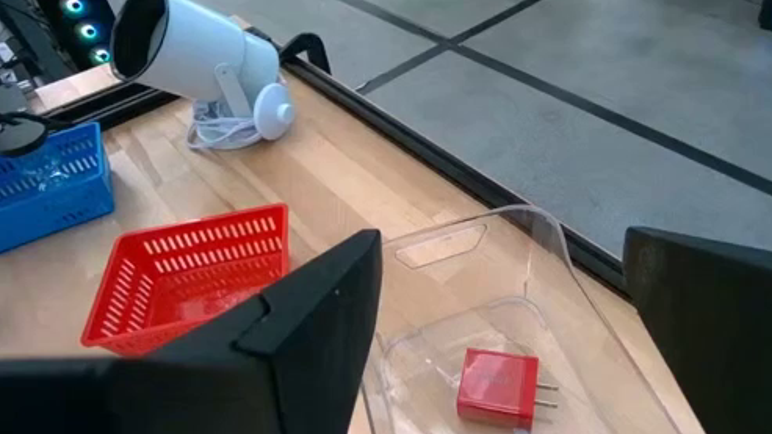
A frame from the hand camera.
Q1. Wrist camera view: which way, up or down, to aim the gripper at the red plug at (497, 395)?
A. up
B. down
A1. B.

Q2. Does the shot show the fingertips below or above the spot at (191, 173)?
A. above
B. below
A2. B.

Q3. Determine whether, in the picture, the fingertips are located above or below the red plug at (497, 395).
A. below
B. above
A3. B.

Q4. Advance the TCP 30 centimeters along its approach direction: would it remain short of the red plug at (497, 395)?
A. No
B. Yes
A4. A.

